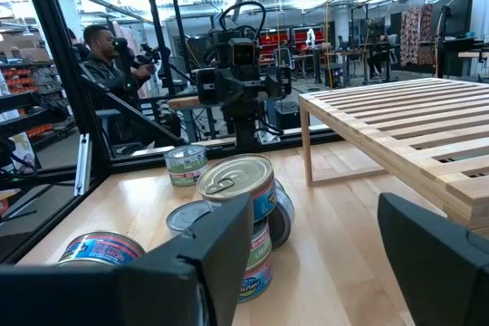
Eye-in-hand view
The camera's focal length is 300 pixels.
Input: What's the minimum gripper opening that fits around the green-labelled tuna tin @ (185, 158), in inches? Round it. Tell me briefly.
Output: The green-labelled tuna tin @ (185, 158) measures 3 inches across.
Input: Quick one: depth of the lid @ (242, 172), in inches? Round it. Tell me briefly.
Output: Seen from the camera, the lid @ (242, 172) lies at a depth of 13 inches.
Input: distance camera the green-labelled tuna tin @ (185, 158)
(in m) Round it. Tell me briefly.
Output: The range from the camera to the green-labelled tuna tin @ (185, 158) is 0.60 metres.
